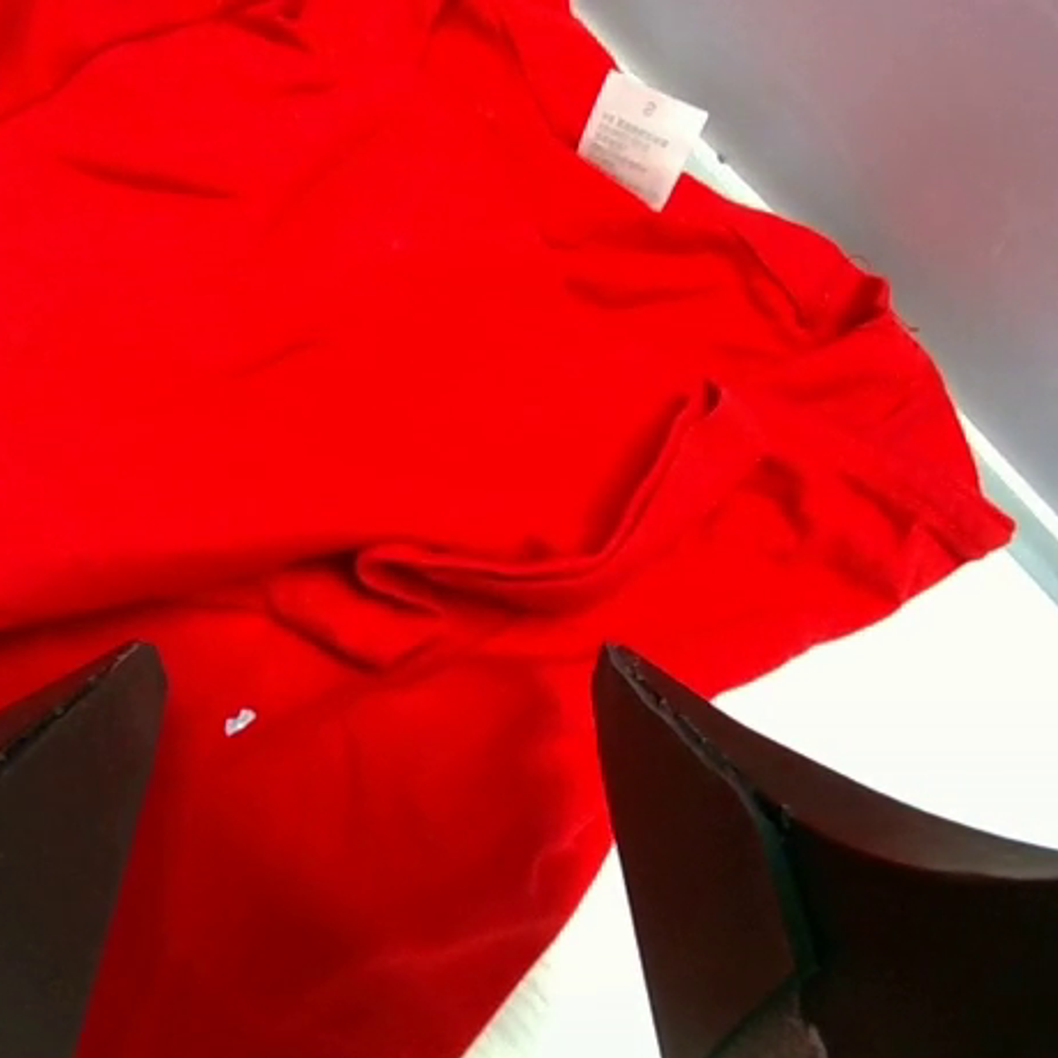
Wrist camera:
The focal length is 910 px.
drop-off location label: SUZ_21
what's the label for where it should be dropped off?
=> SUZ_21
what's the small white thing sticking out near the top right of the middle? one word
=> tag
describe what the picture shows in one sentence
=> a rumpled red shirt with a white tag lies on a white surface, with two dark gripper fingers reaching in from the bottom.
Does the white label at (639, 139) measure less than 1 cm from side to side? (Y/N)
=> N
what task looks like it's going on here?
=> handling or folding a shirt
